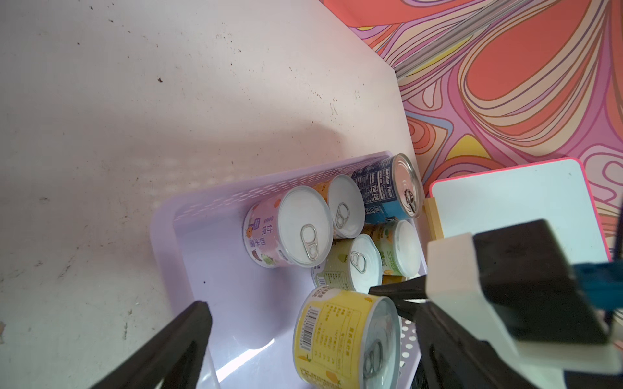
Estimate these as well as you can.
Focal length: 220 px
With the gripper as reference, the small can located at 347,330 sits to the right.
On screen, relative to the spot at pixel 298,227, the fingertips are lower.
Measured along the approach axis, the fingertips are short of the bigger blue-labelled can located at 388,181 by 18.3 cm.
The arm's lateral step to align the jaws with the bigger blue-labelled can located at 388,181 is 9.4 cm to the right.
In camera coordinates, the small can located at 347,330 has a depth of 16.8 cm.
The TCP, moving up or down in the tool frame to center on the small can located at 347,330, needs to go 7.8 cm down.
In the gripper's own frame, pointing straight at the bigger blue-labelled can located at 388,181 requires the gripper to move down.
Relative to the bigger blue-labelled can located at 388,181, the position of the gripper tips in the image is lower.
